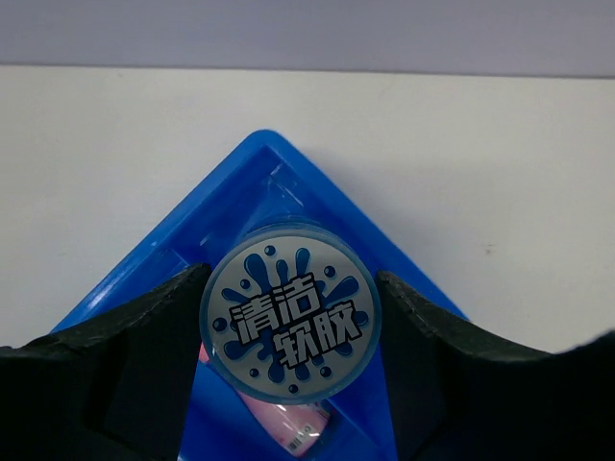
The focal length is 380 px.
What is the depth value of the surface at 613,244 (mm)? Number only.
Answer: 313
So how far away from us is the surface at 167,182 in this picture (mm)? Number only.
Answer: 287
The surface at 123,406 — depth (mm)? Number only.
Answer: 80
